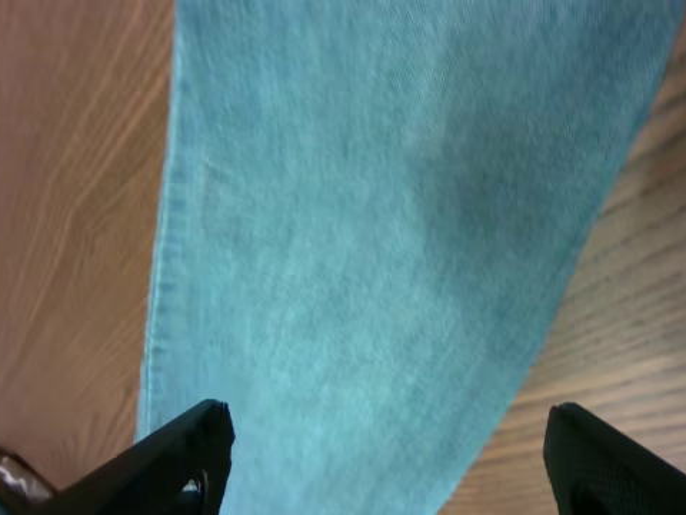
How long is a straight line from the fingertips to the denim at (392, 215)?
11 cm.
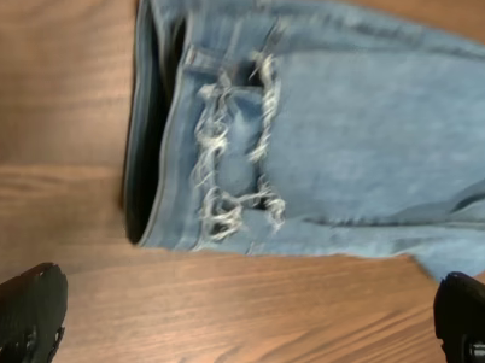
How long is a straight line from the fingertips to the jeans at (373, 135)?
30 cm.
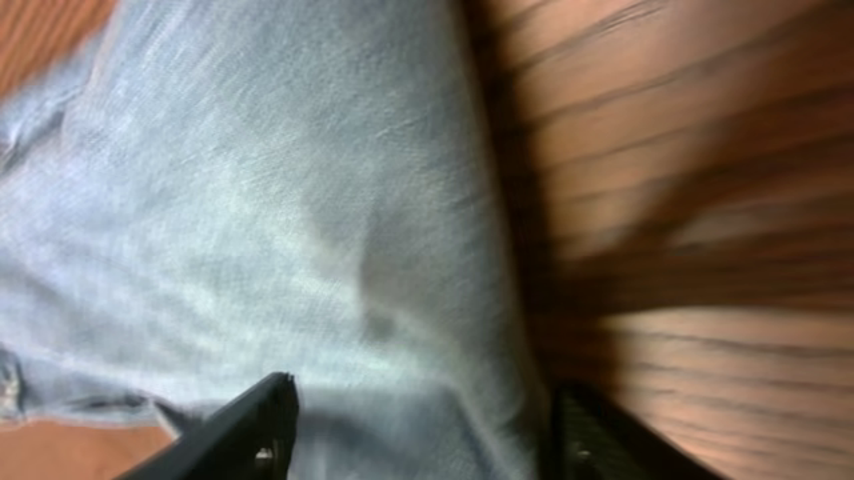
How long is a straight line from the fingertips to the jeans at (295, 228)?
6 cm.
